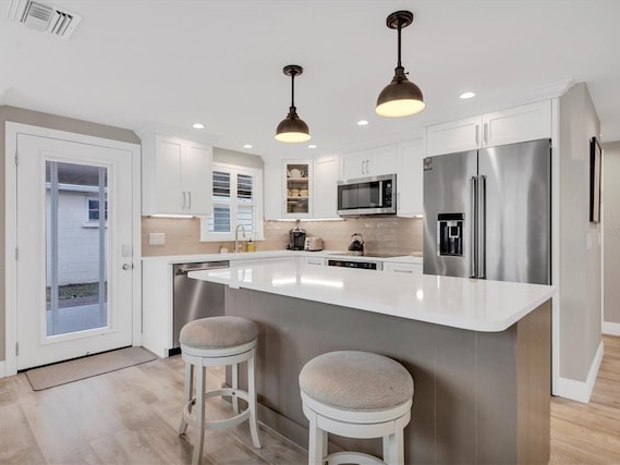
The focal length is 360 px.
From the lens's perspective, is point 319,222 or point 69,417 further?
point 319,222

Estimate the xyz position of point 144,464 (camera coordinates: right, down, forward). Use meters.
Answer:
(-0.89, 1.25, 1.89)

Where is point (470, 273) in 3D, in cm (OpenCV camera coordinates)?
(137, 36, 313)

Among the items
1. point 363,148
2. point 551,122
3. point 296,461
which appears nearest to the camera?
point 296,461

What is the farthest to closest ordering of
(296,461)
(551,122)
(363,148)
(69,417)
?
(363,148) > (551,122) > (69,417) > (296,461)

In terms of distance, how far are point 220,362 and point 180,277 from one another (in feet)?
6.27

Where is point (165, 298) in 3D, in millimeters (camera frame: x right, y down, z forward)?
(-1457, 668, 3544)

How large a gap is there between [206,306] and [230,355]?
2.01 metres

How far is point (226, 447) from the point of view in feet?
6.75

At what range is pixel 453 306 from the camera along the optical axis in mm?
1322

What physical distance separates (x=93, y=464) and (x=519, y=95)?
3.81 meters

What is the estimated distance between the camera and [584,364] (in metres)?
2.75

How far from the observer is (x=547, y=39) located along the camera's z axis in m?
2.13

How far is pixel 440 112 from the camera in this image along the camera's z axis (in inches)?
131

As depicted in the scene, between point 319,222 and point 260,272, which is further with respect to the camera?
point 319,222

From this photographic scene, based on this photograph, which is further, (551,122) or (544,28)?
(551,122)

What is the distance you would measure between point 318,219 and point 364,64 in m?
2.84

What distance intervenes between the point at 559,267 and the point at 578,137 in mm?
994

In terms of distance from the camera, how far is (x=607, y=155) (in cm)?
452

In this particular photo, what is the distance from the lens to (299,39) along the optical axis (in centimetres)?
208

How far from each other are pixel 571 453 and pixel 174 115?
3.90m

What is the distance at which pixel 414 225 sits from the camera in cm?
449

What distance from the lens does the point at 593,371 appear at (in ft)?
10.1
